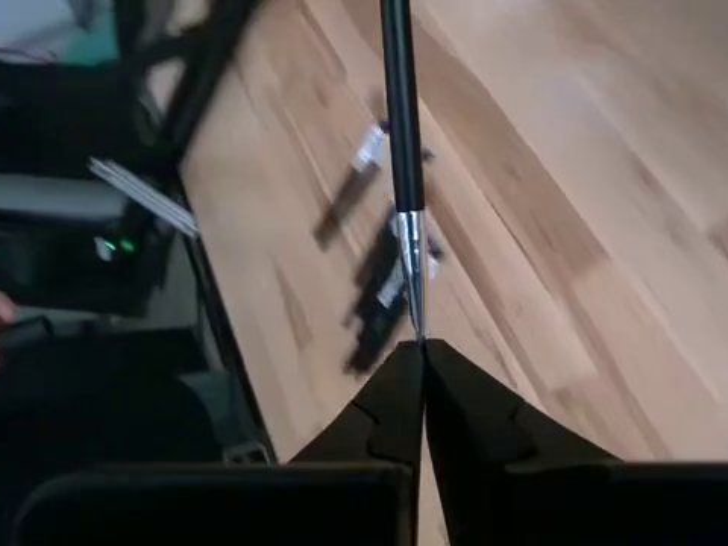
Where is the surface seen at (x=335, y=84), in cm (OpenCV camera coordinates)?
(-2.6, -17.6, 45.9)

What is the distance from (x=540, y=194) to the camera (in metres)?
0.311

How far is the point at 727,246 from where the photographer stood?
237 mm

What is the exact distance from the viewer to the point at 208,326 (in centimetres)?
64.4

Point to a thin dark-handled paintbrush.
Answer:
(399,137)

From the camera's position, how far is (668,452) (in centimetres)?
25.7

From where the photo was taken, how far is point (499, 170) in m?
0.332

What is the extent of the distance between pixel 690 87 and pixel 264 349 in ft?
1.484

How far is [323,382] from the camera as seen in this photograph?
47.5 centimetres

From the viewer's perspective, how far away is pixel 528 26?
1.036ft

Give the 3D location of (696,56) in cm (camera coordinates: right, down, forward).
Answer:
(17.3, -11.2, 24.6)

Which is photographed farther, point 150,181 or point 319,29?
point 150,181

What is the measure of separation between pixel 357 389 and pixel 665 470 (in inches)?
16.41

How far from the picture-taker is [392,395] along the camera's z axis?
76 millimetres

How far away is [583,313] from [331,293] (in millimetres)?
238

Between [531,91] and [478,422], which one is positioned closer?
[478,422]

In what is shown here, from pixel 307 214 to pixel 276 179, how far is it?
69 millimetres

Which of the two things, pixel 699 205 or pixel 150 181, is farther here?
pixel 150 181
